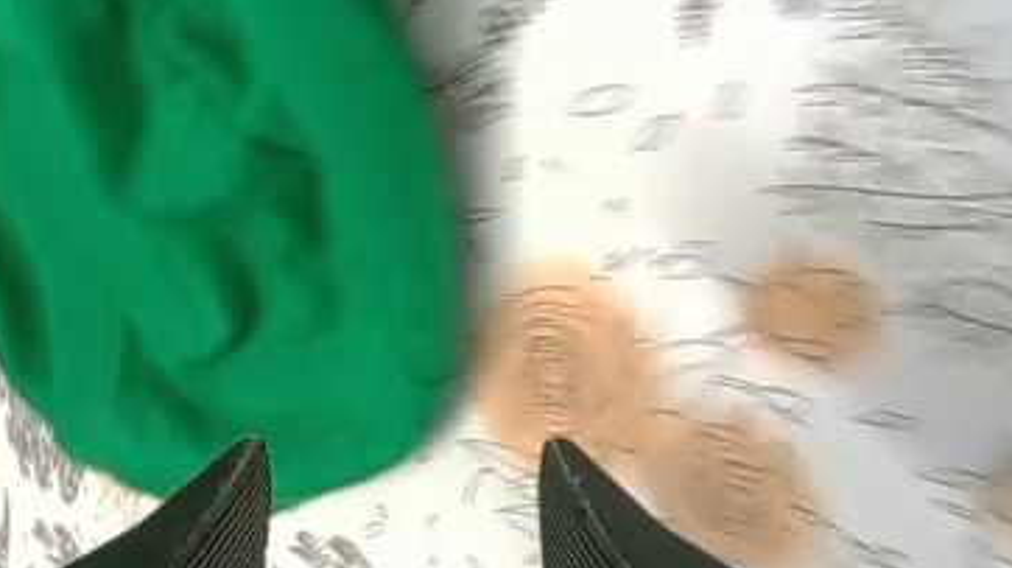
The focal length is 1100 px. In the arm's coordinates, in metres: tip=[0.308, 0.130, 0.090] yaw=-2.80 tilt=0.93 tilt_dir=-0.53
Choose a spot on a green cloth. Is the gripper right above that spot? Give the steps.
Green cloth: at (54, 15)
Going straight down, the gripper lands at: (680, 354)
Error right in the image ≈ -0.096 m
Error up in the image ≈ 0.063 m
Image right, in the arm's axes = (cos(yaw), sin(yaw)) = (cos(-2.80), sin(-2.80)) = (-0.942, -0.335)
Image up, in the arm's axes = (-sin(yaw), cos(yaw)) = (0.335, -0.942)
Move = error right * image right + error up * image up = -0.096 * (-0.942, -0.335) + 0.063 * (0.335, -0.942) = (0.112, -0.027) m
Target = tip + move = (0.308, 0.130) + (0.112, -0.027) = (0.420, 0.103) m
Distance to move = sqrt(0.112^2 + (-0.027)^2) = 0.115 m
Lined up (within 0.02 m)? 0.115 >= 0.02, so no
